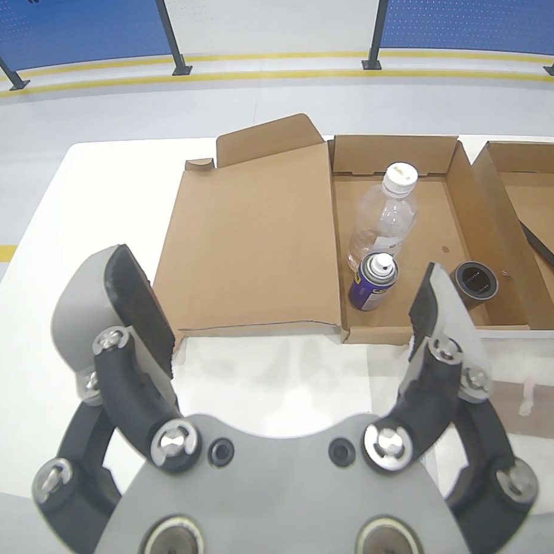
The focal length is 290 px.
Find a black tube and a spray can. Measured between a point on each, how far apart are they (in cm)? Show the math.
Black tube: pixel (476, 280), depth ≈ 35.0 cm
Spray can: pixel (373, 280), depth ≈ 31.6 cm
Difference across the image ≈ 14.1 cm
Depth difference = 35.0 − 31.6 = 3.4 cm
Straight-line distance = √(difference across the image² + depth difference²) = √(14.1² + 3.4²) = 14.5 cm
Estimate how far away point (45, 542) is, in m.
0.782
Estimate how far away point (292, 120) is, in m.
0.454
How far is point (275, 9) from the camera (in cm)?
192.3
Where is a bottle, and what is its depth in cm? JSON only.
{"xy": [383, 219], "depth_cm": 30.7}
